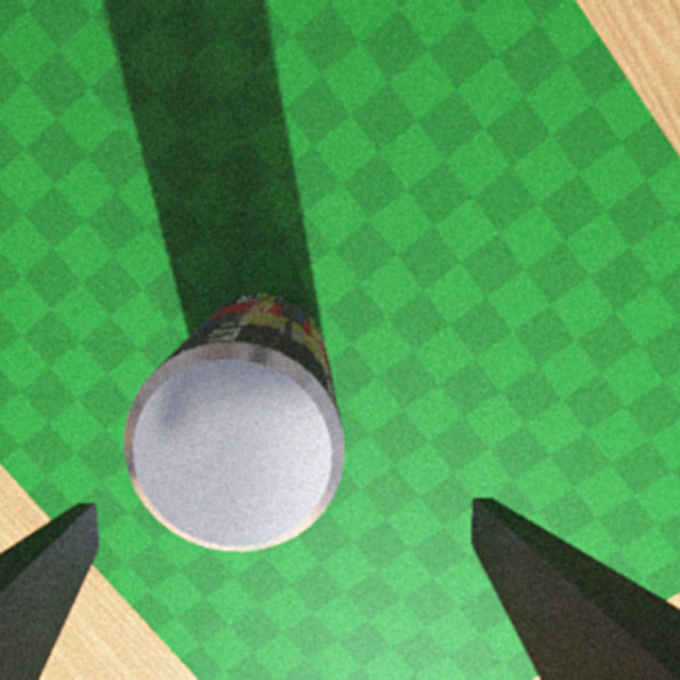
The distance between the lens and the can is 16.2 centimetres.
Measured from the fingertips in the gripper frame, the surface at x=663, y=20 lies 16.4 centimetres to the right, 15.9 centimetres up and 14.4 centimetres forward.
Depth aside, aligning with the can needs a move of 1.2 centimetres to the left and 1.1 centimetres up.
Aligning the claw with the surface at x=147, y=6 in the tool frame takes 6.0 centimetres to the left and 16.9 centimetres up.
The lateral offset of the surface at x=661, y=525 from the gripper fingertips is 19.5 centimetres to the right.
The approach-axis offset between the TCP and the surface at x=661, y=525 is 15.1 centimetres.
